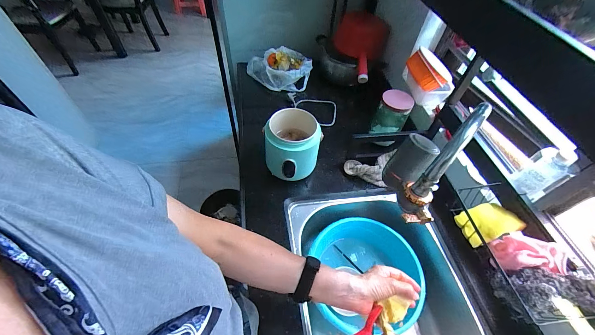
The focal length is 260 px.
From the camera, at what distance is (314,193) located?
757 millimetres

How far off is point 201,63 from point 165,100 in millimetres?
557

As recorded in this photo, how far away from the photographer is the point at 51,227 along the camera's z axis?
163mm

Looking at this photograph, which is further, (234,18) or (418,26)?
(234,18)

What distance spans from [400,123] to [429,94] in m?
0.119

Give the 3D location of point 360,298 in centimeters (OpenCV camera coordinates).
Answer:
(9.8, 20.4, 39.9)

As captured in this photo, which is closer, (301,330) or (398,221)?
(301,330)

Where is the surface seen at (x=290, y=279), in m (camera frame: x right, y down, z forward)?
(-0.010, 0.167, 0.382)

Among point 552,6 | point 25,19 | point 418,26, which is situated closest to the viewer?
point 552,6

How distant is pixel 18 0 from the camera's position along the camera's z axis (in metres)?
1.735

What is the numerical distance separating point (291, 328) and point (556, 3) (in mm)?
675

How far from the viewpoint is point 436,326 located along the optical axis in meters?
0.714

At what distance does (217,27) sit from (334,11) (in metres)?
0.521

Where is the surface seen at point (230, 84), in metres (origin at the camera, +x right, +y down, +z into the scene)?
(-0.356, -0.441, 1.372)

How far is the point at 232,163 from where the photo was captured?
1.760 meters

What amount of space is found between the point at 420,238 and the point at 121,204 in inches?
30.09

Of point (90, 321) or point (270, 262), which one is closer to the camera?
point (90, 321)

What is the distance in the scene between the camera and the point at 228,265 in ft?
1.218

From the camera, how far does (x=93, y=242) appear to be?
178 mm

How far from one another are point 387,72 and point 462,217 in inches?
25.96

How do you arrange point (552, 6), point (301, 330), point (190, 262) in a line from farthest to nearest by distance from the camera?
point (301, 330), point (552, 6), point (190, 262)

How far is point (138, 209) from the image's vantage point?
227 mm

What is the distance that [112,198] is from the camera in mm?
212
